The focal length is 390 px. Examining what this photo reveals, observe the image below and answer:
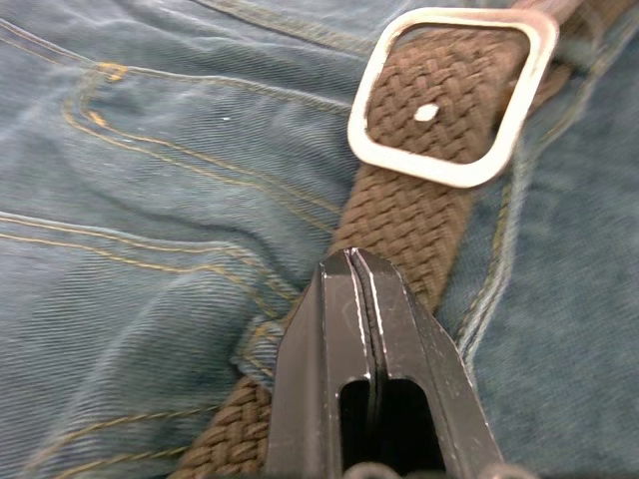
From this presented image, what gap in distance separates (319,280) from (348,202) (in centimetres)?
3.5

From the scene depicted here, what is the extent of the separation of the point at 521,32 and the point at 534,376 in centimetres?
7.9

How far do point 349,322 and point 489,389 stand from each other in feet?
0.14

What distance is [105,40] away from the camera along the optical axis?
15.7cm

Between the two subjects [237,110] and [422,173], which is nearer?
[422,173]

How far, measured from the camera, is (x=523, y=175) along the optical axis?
0.11 meters

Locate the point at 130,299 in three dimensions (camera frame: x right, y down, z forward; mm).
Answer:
(-47, 15, 96)

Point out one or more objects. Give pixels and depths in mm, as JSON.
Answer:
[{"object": "braided belt", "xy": [399, 225], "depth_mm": 96}, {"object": "silver buckle", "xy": [451, 95], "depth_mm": 96}]

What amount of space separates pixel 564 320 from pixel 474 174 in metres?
0.04

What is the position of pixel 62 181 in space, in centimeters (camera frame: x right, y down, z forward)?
(-7.9, -1.7, 12.0)

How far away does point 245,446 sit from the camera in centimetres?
7.4

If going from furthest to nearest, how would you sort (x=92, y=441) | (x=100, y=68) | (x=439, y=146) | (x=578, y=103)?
(x=100, y=68)
(x=578, y=103)
(x=439, y=146)
(x=92, y=441)

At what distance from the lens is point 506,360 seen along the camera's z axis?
88 mm

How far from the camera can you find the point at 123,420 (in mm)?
78

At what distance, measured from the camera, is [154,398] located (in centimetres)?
8.1

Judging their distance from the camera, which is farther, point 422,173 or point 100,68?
point 100,68

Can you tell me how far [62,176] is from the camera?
0.12 meters

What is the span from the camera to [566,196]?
0.11 metres
